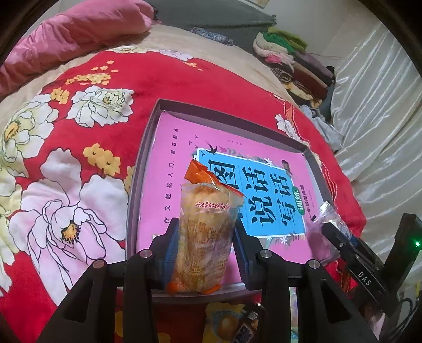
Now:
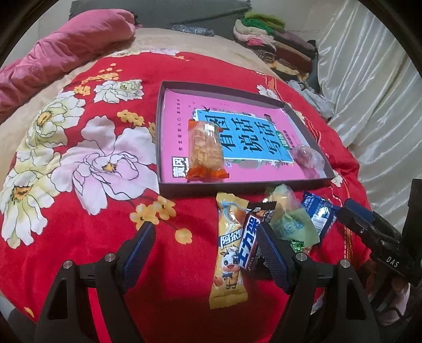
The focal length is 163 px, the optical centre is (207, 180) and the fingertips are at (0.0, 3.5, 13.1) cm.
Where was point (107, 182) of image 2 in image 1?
[65, 268]
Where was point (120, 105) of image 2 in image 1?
[93, 132]
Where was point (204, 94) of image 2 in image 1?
[211, 124]
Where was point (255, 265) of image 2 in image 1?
out of view
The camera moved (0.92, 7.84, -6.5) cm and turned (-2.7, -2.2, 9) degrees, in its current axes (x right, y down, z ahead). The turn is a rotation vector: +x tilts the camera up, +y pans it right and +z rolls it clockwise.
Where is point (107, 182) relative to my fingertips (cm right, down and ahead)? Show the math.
In image 1: (65, 268)
Lens distortion: too large to triangulate
Depth by eye ≈ 14.7 cm
Right of the camera ≈ -10.5 cm
Down from the camera ≈ 0.2 cm
Offset = (right, down, depth) − fingertips = (-10.5, 0.2, 14.7) − (0.0, 3.5, 13.1) = (-10.5, -3.3, 1.6) cm
Would closing now pinch that exact spot? no
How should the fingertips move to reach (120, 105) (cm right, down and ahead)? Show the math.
In image 1: (93, 132)
Lens distortion: too large to triangulate
Depth by eye ≈ 20.7 cm
Right of the camera ≈ -13.5 cm
Down from the camera ≈ -11.7 cm
Offset = (right, down, depth) − fingertips = (-13.5, -11.7, 20.7) − (0.0, 3.5, 13.1) = (-13.5, -15.2, 7.6) cm
Would closing now pinch that exact spot? no
